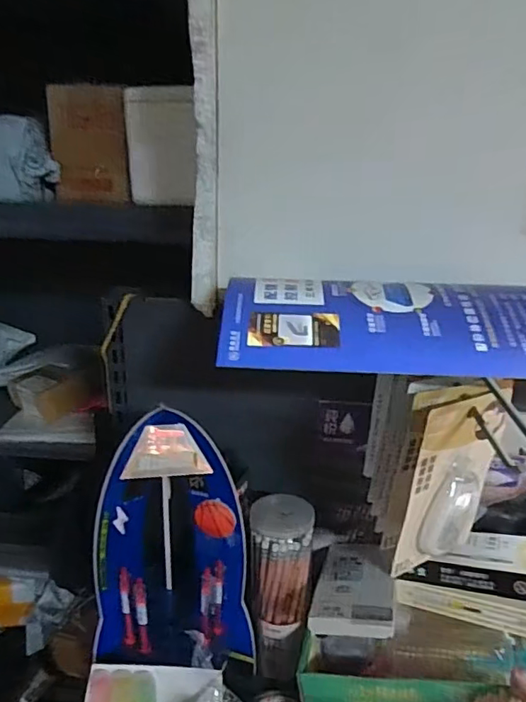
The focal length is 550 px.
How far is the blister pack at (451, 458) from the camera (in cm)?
45.7
